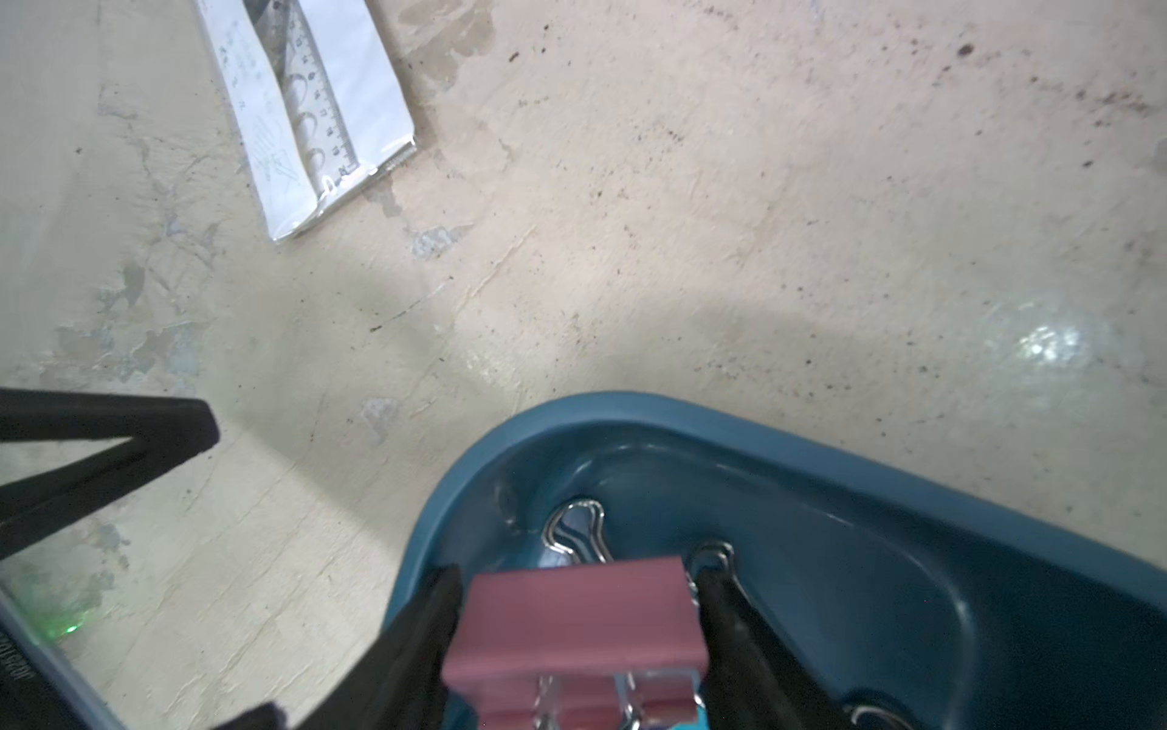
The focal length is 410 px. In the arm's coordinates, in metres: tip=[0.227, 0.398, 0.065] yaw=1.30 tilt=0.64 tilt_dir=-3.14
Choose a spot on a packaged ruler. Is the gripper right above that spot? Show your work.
Packaged ruler: pixel (313, 89)
Going straight down, the gripper lands at: (578, 596)
Error right in the image ≈ -0.129 m
Error up in the image ≈ 0.174 m
Image right, in the arm's axes = (cos(yaw), sin(yaw)) = (cos(1.30), sin(1.30)) = (0.267, 0.964)
Image up, in the arm's axes = (-sin(yaw), cos(yaw)) = (-0.964, 0.267)
Move = error right × image right + error up × image up = -0.129 × (0.267, 0.964) + 0.174 × (-0.964, 0.267) = (-0.202, -0.078) m
Goal = tip + move = (0.227, 0.398) + (-0.202, -0.078) = (0.025, 0.320) m
Distance to move = √((-0.202)² + (-0.078)²) = 0.217 m
Lined up (within 0.02 m)? 0.217 ≥ 0.02, so no
